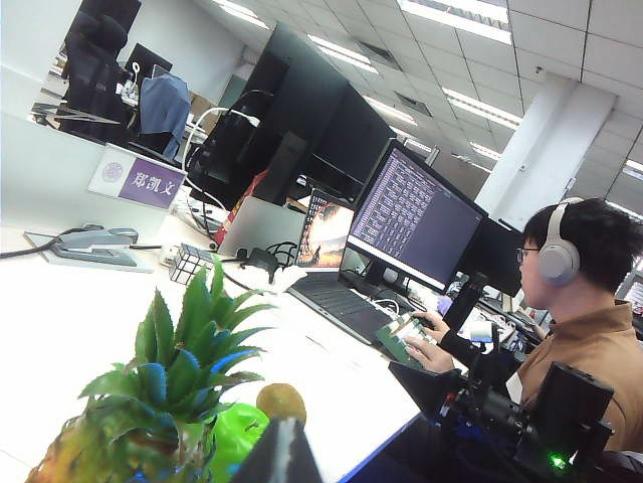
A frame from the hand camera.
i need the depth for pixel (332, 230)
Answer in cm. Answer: roughly 126.7cm
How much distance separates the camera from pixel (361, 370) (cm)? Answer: roughly 88.6cm
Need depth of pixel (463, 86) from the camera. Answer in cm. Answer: roughly 550.7cm
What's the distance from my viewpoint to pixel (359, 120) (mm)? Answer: roughly 1557mm
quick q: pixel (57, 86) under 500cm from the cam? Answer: yes
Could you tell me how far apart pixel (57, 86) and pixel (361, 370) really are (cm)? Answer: roughly 215.3cm
